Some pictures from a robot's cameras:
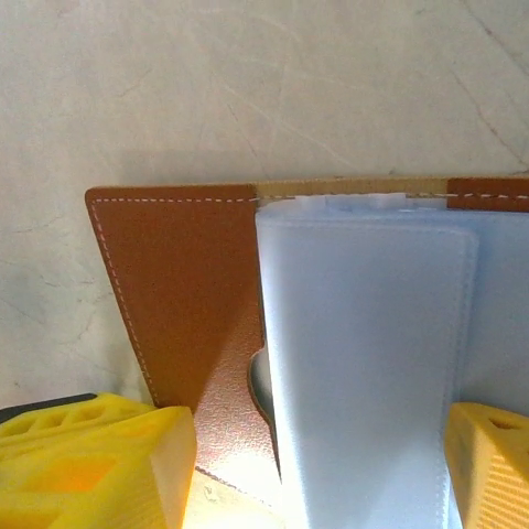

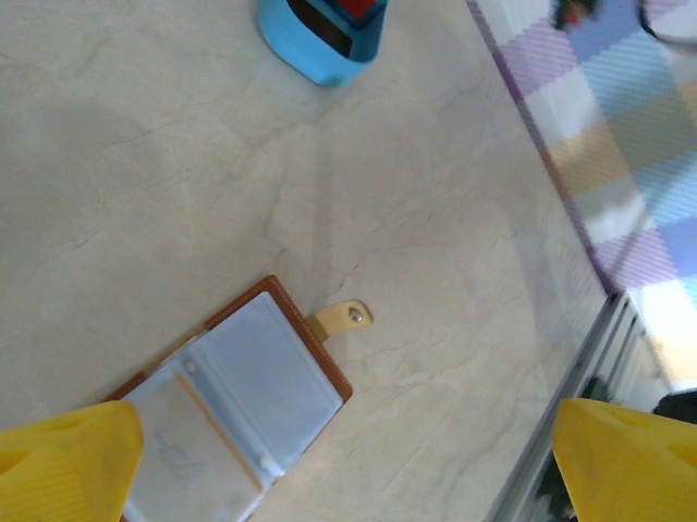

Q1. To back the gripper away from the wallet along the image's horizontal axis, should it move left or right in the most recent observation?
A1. right

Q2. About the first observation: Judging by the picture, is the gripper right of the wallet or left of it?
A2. right

